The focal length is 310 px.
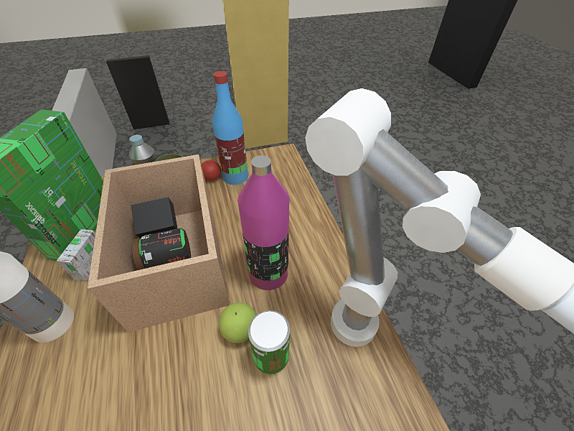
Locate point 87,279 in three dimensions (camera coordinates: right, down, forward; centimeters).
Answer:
(-43.7, 13.9, 67.6)

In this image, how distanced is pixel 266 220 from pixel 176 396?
0.341m

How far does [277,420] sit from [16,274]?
47.8 cm

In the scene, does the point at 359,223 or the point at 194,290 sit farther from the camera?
the point at 194,290

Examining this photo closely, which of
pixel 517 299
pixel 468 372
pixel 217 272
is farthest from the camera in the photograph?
pixel 468 372

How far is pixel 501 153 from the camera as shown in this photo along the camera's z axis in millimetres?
2365

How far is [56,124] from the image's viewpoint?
0.624m

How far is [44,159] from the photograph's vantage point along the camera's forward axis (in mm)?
608

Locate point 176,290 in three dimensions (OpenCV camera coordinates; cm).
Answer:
(-19.6, 13.3, 54.8)

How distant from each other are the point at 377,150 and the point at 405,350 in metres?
0.432

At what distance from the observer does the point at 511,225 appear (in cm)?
186.9

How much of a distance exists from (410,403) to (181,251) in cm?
51.3

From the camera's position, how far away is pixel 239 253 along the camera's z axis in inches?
28.74

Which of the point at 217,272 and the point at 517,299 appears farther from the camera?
the point at 217,272

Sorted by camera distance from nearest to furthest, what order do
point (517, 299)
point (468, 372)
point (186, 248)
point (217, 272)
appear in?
1. point (517, 299)
2. point (217, 272)
3. point (186, 248)
4. point (468, 372)

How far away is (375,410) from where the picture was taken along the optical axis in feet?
1.690

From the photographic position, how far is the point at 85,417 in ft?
1.658

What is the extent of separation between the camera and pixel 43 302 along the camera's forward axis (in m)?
0.540

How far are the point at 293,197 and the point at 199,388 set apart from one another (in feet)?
1.668

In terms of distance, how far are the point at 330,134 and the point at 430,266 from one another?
1.577 meters

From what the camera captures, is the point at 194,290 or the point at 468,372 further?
the point at 468,372

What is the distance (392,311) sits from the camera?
58.64 inches

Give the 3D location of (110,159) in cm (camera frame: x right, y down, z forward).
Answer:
(-126.4, -39.9, 221.0)
